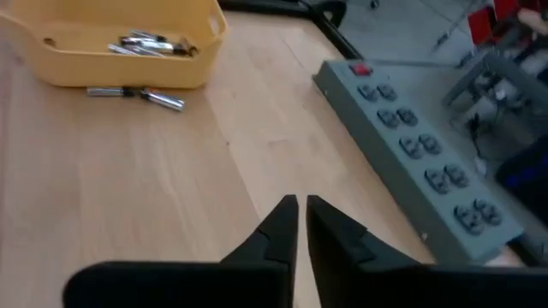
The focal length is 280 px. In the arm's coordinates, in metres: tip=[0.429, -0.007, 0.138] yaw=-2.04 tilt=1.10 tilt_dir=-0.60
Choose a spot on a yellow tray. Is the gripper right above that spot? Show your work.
Yellow tray: pixel (128, 55)
Spot straight below the gripper: (242, 301)
Gap right in the picture ~ -0.138 m
Gap up in the picture ~ 0.192 m
Picture right, in the arm's axes = (cos(yaw), sin(yaw)) = (cos(-2.04), sin(-2.04)) = (-0.452, -0.892)
Picture up, in the arm's axes = (-sin(yaw), cos(yaw)) = (0.892, -0.452)
Move = gap right * picture right + gap up * picture up = -0.138 * (-0.452, -0.892) + 0.192 * (0.892, -0.452) = (0.234, 0.036) m
Goal = tip + move = (0.429, -0.007) + (0.234, 0.036) = (0.663, 0.029) m
Distance to move = sqrt(0.234**2 + 0.036**2) = 0.237 m
Lined up (within 0.02 m)? 0.237 >= 0.02, so no
